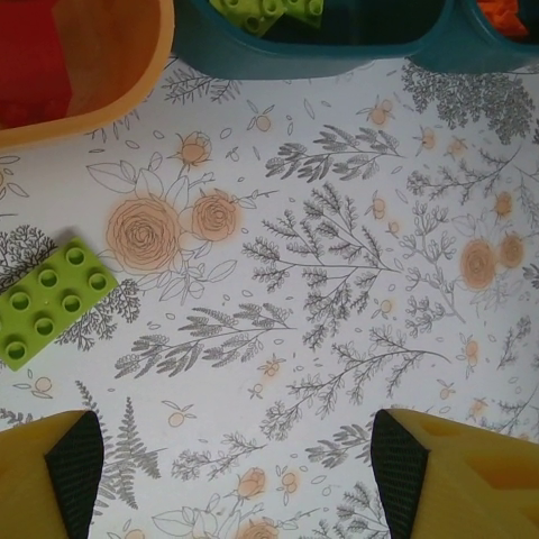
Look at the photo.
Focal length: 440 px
If I crop the image to keep only what lies left of the gripper, will the red lego at pixel (16, 33) still be in the crop? Answer in JSON.
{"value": "yes"}

Swinging the camera right or left: which one points it more away from the orange tub at pixel (116, 39)? Answer in JSON.
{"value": "right"}

